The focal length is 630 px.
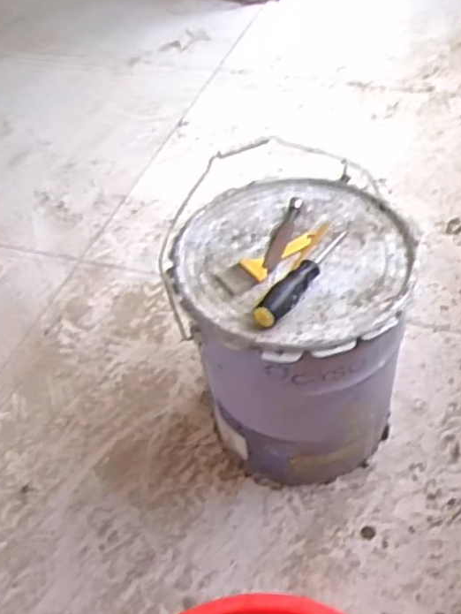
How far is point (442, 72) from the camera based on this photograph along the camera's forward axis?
1.59 meters

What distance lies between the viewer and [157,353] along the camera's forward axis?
42.59 inches

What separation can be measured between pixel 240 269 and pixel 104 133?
0.97 metres

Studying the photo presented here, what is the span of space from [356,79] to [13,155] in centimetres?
89.4

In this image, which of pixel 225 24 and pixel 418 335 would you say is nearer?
pixel 418 335

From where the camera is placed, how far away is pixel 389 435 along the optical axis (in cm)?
93.4

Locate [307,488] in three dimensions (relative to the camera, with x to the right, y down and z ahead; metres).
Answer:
(0.109, 0.250, 0.895)

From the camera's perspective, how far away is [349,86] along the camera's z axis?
5.266 feet

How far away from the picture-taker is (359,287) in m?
0.72

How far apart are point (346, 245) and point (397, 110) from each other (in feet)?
2.88

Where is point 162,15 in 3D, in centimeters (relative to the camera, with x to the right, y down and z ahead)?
(-22.5, -97.4, 206.9)

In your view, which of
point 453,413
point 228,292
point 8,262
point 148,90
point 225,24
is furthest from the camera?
point 225,24

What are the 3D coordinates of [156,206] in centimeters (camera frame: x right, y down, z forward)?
(-15.7, -21.8, 136.0)

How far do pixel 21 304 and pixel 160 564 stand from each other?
56.3 cm

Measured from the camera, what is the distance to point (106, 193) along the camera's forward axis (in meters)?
1.41

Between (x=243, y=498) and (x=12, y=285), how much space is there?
0.62 meters

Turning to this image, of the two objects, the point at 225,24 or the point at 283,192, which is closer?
the point at 283,192

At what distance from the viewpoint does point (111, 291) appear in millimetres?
1200

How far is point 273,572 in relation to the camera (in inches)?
32.77

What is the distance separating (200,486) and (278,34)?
4.592 ft

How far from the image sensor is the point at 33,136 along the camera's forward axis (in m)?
1.60

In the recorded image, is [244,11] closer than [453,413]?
No

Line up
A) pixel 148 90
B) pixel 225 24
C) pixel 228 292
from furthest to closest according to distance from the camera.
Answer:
pixel 225 24
pixel 148 90
pixel 228 292
